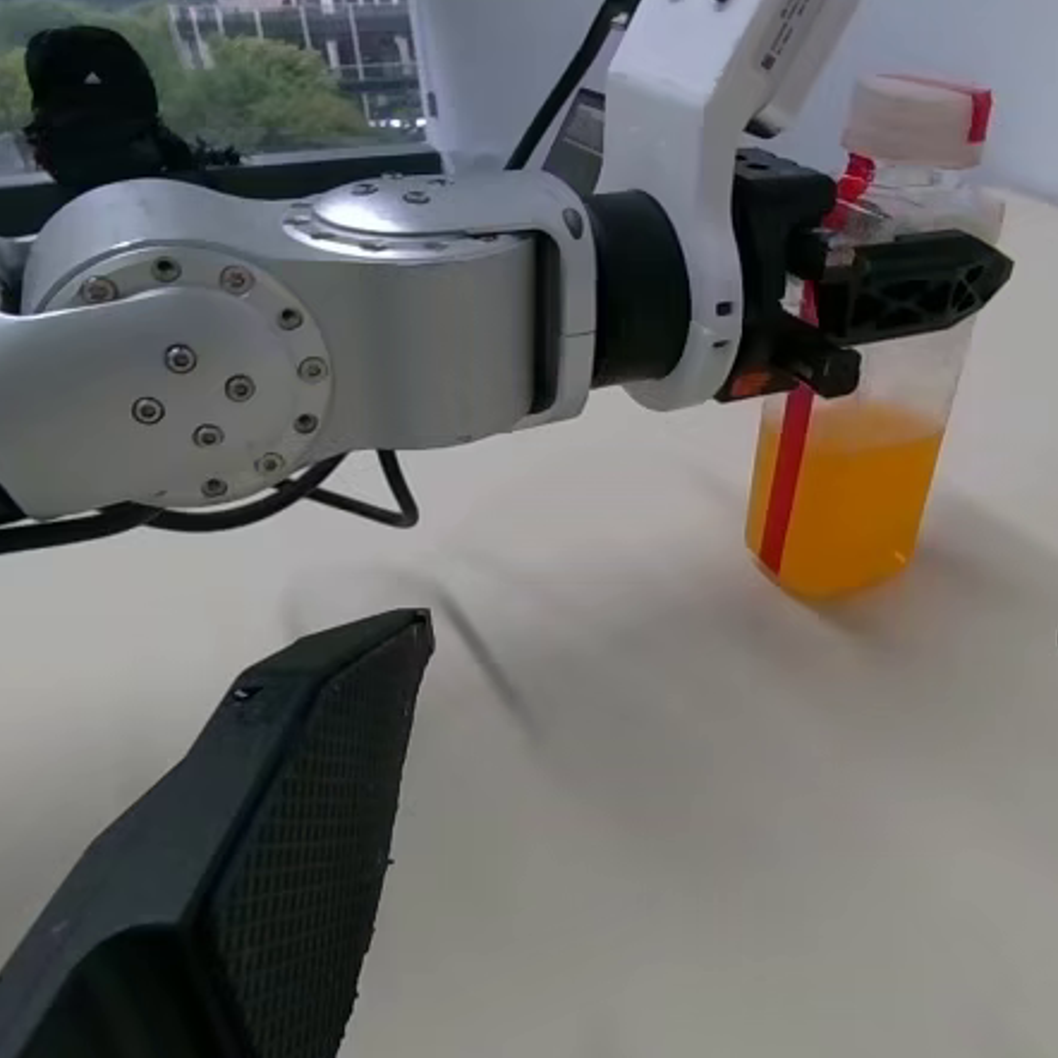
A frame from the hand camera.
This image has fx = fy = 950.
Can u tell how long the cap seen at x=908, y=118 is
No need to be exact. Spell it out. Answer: four centimetres
